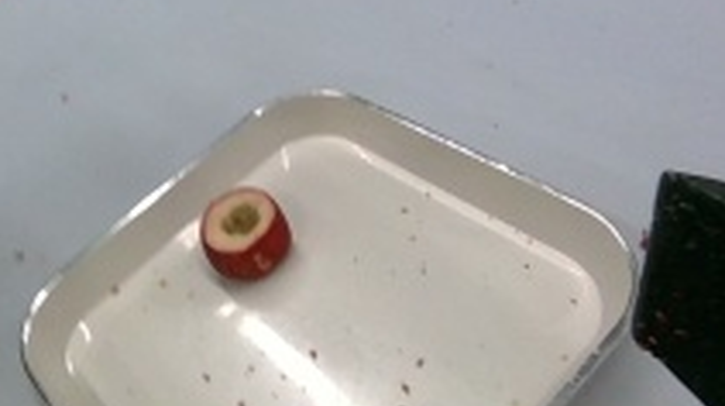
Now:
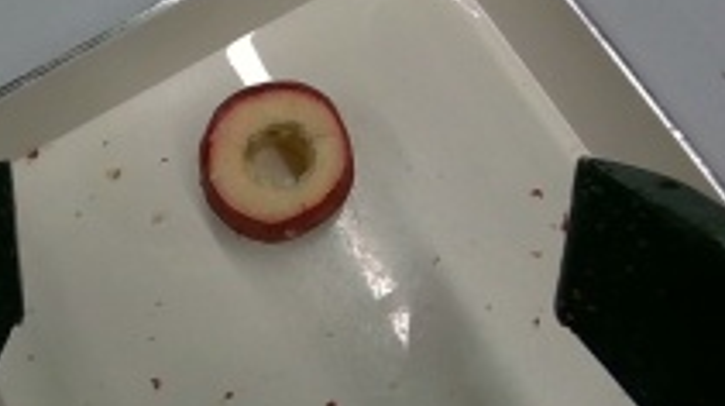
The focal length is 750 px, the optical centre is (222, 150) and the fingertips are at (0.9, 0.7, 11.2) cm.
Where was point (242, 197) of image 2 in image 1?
[223, 244]
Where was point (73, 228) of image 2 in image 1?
[146, 317]
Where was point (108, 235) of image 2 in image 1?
[165, 313]
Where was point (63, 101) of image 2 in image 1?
[121, 257]
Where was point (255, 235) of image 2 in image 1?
[244, 274]
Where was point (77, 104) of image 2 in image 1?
[131, 257]
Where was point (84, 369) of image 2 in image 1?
[162, 386]
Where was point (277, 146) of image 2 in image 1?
[241, 221]
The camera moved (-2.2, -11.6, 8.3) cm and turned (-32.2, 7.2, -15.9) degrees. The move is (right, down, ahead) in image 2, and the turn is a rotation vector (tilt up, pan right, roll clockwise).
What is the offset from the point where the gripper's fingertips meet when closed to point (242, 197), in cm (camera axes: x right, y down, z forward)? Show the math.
Same point in image 1: (223, 244)
Lens distortion: small
Corrected for the turn = (223, 244) rotated by (32.2, -7.2, 15.9) degrees = (158, -215)
Parallax in y = -215 − 197 = -412 px
Pixels from centre = -215 − 150 = -365 px
Depth = (focal length × move down − pixels from centre × move ahead) ÷ parallax = (750 × (-11.6) − (-365) × 8.3) ÷ (-412) = (-8700 − (-3029.5)) ÷ (-412) = -5670.5 ÷ (-412) = 13.8 cm
Right of the camera = (x − centre x) × depth ÷ focal length = (242 − 222) × 13.8 ÷ 750 = 0.4 cm
Down from the camera = (y − centre y) × depth ÷ focal length = (197 − 150) × 13.8 ÷ 750 = 0.9 cm
From the fingertips = (right, down, depth) − fingertips = (0.4, 0.9, 13.8) − (0.9, 0.7, 11.2) = (-0.5, 0.2, 2.6) cm
Is that point where the fingertips would close? no
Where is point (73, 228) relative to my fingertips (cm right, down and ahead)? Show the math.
Same point in image 1: (146, 317)
Lens distortion: small
Corrected for the turn = (146, 317) rotated by (32.2, -7.2, 15.9) degrees = (58, -158)
Parallax in y = -158 − 228 = -386 px
Pixels from centre = -158 − 150 = -308 px
Depth = (focal length × move down − pixels from centre × move ahead) ÷ parallax = (750 × (-11.6) − (-308) × 8.3) ÷ (-386) = (-8700 − (-2556.4)) ÷ (-386) = -6143.6 ÷ (-386) = 15.9 cm
Right of the camera = (x − centre x) × depth ÷ focal length = (73 − 222) × 15.9 ÷ 750 = -3.2 cm
Down from the camera = (y − centre y) × depth ÷ focal length = (228 − 150) × 15.9 ÷ 750 = 1.7 cm
From the fingertips = (right, down, depth) − fingertips = (-3.2, 1.7, 15.9) − (0.9, 0.7, 11.2) = (-4.1, 1.0, 4.7) cm
Is that point where the fingertips would close? no
